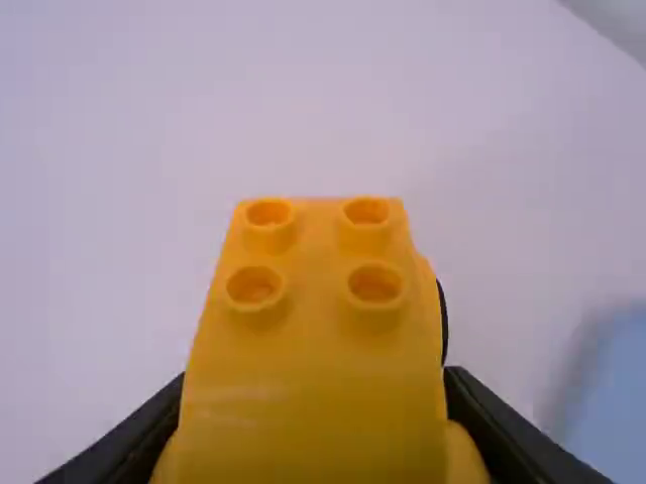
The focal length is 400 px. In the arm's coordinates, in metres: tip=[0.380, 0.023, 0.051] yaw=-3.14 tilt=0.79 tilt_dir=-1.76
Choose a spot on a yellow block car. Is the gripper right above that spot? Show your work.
Yellow block car: pixel (314, 344)
Going straight down, the gripper lands at: (327, 391)
Offset right in the picture ≈ -0.009 m
Offset up in the picture ≈ 0.008 m
Picture right, in the arm's axes = (cos(yaw), sin(yaw)) = (cos(-3.14), sin(-3.14)) = (-1.000, -0.002)
Picture up, in the arm's axes = (-sin(yaw), cos(yaw)) = (0.002, -1.000)
Move = offset right × picture right + offset up × picture up = -0.009 × (-1.000, -0.002) + 0.008 × (0.002, -1.000) = (0.009, -0.008) m
New position = tip + move = (0.380, 0.023) + (0.009, -0.008) = (0.389, 0.015) m
Length of the move = √(0.009² + (-0.008)²) = 0.012 m
Lined up (within 0.02 m)? 0.012 < 0.02, so yes
